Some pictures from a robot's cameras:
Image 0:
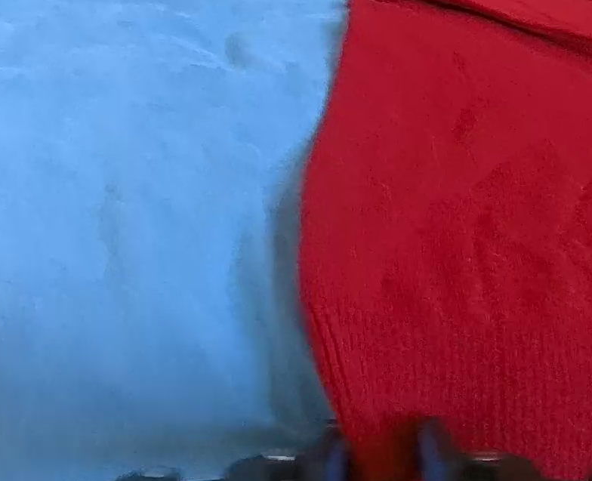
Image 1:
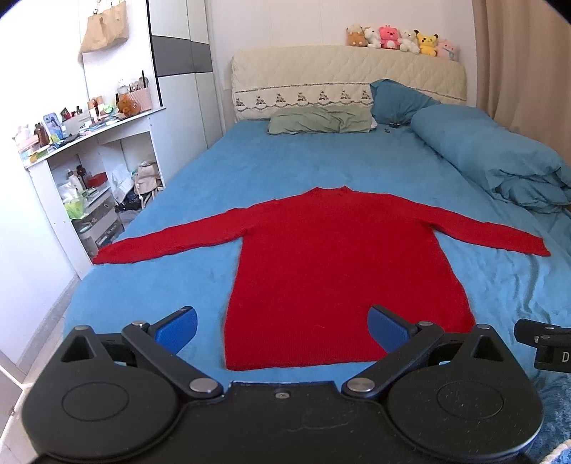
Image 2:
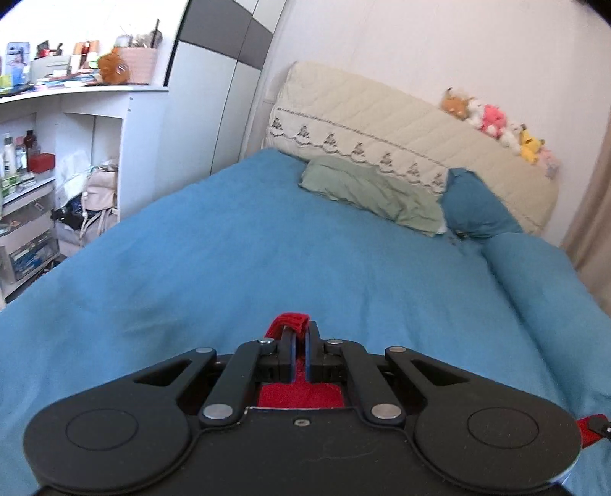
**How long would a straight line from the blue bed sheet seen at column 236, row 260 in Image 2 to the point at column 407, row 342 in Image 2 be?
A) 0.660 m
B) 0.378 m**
B)

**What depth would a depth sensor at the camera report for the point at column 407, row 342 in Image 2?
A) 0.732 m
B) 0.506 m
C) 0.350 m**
B)

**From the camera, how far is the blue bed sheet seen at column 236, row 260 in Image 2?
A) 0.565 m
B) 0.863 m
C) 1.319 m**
A)

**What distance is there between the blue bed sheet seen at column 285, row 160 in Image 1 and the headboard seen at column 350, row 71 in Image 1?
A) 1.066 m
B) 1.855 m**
A)

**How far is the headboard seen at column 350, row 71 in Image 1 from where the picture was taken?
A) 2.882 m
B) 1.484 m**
B)

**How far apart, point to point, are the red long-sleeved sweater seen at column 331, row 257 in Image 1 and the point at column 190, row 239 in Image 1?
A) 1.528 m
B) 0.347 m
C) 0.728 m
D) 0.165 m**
B)

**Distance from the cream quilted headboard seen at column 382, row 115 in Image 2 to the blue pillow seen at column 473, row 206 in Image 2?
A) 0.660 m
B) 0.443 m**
A)

